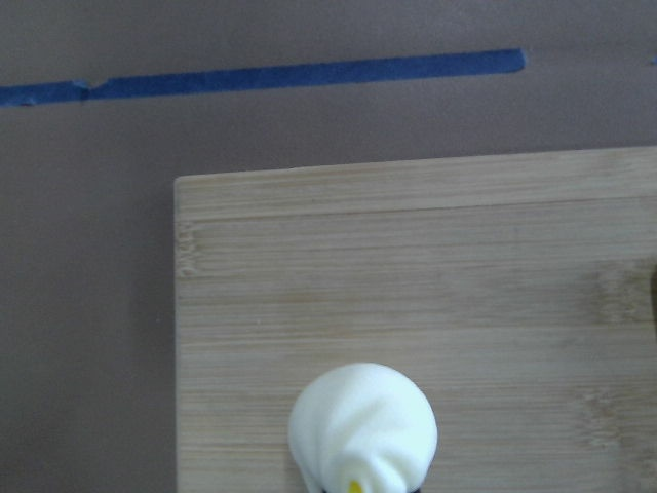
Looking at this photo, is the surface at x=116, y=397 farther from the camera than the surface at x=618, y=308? Yep
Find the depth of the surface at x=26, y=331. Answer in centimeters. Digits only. 21.5
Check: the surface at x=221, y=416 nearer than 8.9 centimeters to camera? Nope
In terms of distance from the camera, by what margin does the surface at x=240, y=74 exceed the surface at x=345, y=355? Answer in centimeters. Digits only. 3.0
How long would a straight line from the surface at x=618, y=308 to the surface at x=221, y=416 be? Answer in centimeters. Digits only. 15.6
